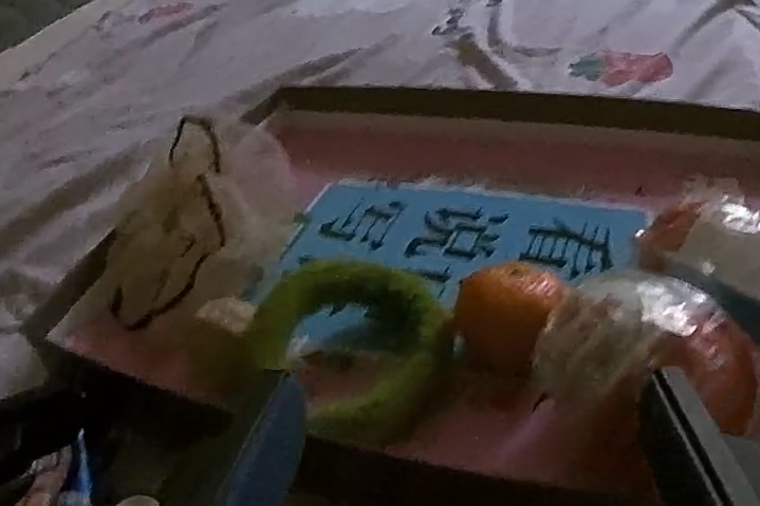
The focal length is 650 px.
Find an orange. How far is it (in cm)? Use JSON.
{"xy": [503, 304], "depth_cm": 21.1}
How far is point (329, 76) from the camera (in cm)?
44.3
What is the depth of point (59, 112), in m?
0.454
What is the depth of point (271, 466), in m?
0.093
